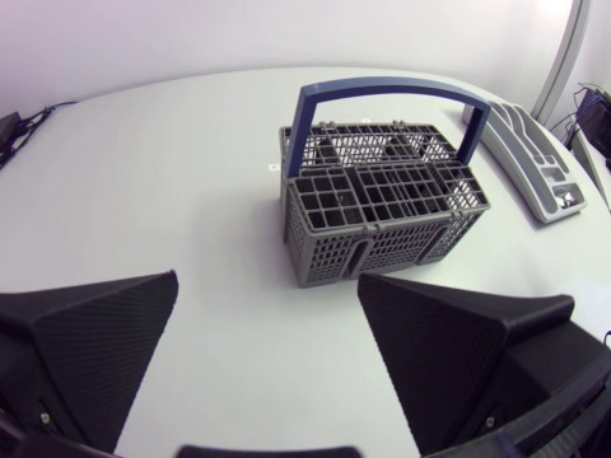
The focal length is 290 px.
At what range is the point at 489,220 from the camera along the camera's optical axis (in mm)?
427

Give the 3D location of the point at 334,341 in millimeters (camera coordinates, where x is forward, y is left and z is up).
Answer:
(301, -34, -124)

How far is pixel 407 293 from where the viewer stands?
7.8 centimetres

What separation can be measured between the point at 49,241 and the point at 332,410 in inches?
17.97

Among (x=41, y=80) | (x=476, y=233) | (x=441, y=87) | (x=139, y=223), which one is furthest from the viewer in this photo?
(x=41, y=80)

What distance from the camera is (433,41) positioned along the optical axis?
686mm

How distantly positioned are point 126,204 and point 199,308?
0.21 meters

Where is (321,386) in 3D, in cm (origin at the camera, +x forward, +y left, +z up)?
(27.1, -2.1, -16.5)

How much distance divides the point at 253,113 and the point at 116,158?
27.7 centimetres

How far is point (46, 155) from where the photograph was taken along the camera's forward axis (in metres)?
0.41

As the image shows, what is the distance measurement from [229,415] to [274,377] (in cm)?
6.3

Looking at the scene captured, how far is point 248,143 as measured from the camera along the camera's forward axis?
471mm

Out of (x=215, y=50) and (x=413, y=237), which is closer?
(x=413, y=237)

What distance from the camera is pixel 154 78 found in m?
0.58

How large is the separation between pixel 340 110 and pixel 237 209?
0.32 meters

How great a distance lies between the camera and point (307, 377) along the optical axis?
0.28 m

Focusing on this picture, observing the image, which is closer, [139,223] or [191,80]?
[139,223]

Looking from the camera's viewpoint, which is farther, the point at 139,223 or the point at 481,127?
the point at 139,223

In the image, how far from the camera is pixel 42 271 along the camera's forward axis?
28.5 centimetres

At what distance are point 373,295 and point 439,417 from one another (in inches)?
1.97

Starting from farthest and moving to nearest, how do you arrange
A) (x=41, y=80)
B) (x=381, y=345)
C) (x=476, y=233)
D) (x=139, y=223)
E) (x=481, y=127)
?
(x=41, y=80)
(x=476, y=233)
(x=139, y=223)
(x=481, y=127)
(x=381, y=345)

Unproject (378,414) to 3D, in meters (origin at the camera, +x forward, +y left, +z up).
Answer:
(0.257, -0.084, -0.198)

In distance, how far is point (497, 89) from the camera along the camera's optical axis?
89.9 centimetres
